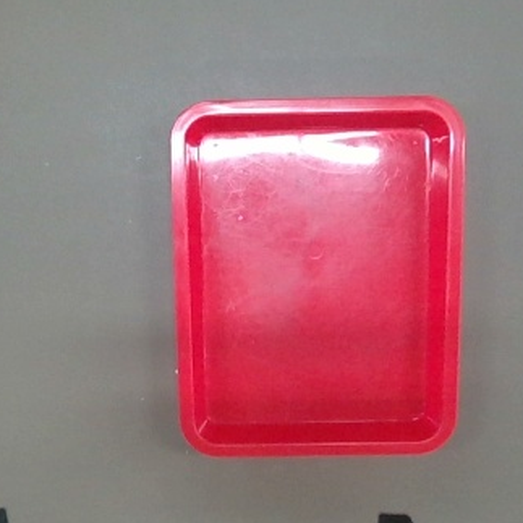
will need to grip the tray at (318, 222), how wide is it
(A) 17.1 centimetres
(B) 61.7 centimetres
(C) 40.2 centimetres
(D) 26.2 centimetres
D
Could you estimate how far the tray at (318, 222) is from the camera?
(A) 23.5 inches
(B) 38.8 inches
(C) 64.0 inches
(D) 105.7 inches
A
